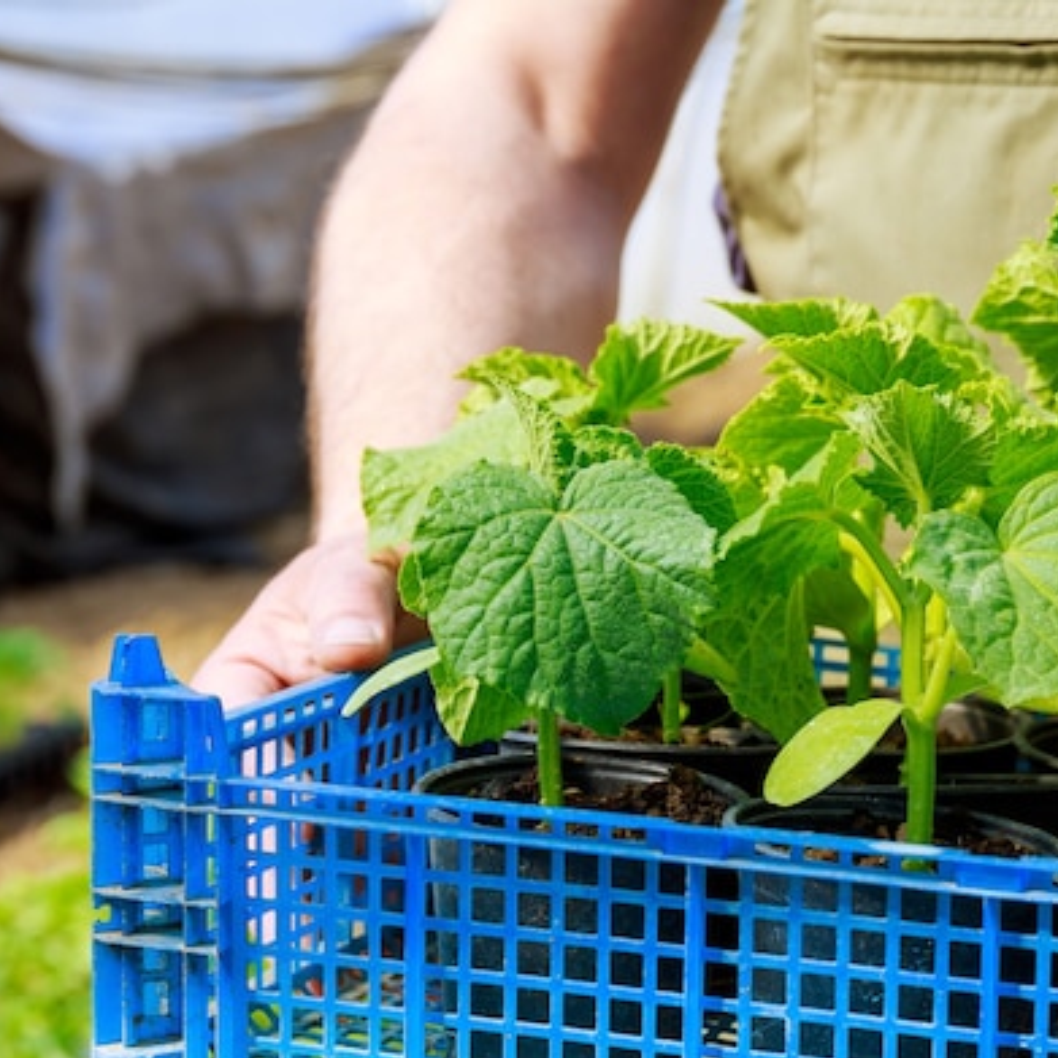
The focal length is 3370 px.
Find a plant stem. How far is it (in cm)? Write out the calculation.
Position in the image: (921, 713)
Opposite edges: (918, 842), (924, 596)
Apparent size = √((924 - 918)² + (842 - 596)²) = 246 px
Actual size ≈ 7.0 cm
Depth = focal length × actual size / apparent size = 3370 × 7.0 / 246 = 95.9 cm
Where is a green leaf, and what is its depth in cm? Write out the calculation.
Position in the image: (564, 585)
Opposite edges: (407, 561), (710, 607)
Apparent size = √((710 - 407)² + (607 - 561)²) = 306 px
Actual size ≈ 8.1 cm
Depth = focal length × actual size / apparent size = 3370 × 8.1 / 306 = 89.2 cm
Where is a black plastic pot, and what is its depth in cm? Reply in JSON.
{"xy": [547, 926], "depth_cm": 98.6}
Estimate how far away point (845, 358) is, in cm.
95.4
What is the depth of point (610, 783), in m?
1.064
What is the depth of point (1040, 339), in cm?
105.9
